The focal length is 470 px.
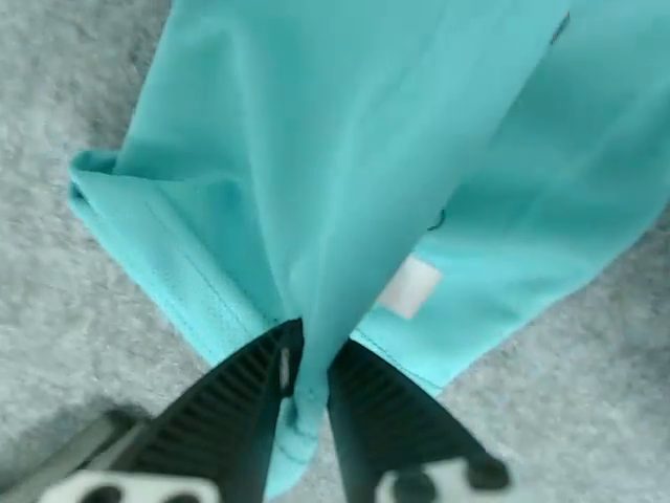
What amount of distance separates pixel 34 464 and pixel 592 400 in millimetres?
257

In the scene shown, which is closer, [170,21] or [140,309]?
[170,21]

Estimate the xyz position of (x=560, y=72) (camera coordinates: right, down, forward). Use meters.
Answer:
(0.069, -0.055, 0.144)

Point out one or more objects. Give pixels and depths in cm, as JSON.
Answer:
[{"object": "white label", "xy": [408, 285], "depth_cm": 17.0}]

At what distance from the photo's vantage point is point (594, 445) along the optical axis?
0.204 meters

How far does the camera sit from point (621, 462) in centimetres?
20.6

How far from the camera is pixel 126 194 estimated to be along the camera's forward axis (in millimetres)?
154

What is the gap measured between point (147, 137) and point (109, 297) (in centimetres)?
7.3

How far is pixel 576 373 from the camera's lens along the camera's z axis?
192 mm

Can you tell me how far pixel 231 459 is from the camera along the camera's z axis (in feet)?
0.274

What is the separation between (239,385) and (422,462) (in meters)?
0.042

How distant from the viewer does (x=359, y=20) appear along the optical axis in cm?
14.1

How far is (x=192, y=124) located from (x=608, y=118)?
0.435 feet

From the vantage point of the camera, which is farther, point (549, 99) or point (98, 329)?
point (98, 329)

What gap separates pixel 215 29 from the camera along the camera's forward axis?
5.68 inches

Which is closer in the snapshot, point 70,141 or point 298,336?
point 298,336

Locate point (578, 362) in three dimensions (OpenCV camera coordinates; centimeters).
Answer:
(9.8, 4.4, 19.0)

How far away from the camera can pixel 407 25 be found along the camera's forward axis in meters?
0.140
